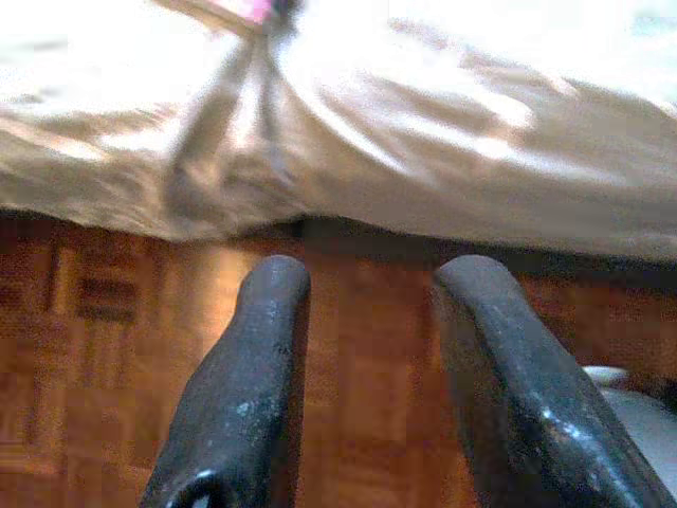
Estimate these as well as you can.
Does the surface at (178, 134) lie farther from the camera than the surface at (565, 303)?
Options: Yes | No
No
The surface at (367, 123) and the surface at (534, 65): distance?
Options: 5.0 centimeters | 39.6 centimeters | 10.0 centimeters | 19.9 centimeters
10.0 centimeters
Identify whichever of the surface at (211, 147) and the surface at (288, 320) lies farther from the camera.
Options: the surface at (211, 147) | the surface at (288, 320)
the surface at (211, 147)
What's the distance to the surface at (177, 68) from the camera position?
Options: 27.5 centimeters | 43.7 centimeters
27.5 centimeters
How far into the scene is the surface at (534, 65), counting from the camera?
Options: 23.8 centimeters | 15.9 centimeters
23.8 centimeters
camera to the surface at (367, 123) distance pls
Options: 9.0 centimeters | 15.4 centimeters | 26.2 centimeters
26.2 centimeters
